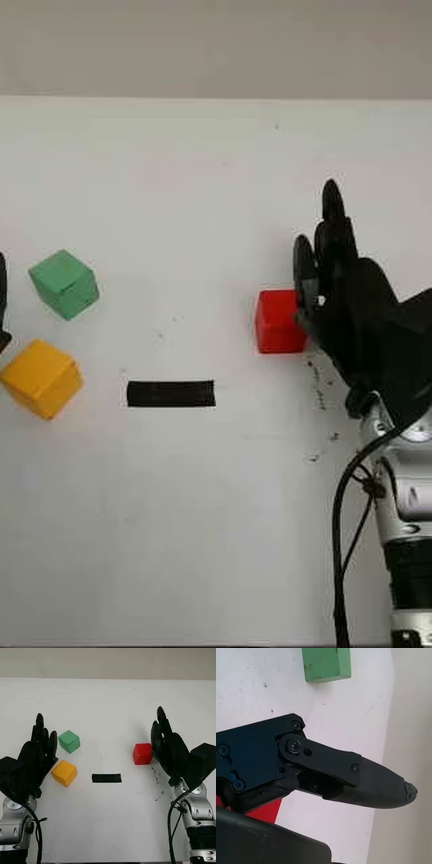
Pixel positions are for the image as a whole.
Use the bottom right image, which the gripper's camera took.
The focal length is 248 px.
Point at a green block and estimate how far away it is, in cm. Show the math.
Location: (324, 657)
Endpoints: (303, 660), (349, 655)
Span in the image = √((349 − 303)² + (660 − 655)²) = 46 px
Actual span ≈ 6.1 cm
Depth = focal length × actual span ÷ span in the image = 248 × 6.1 ÷ 46 = 32.9 cm
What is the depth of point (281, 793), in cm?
9.0
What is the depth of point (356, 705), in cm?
52.1
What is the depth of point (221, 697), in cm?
20.1
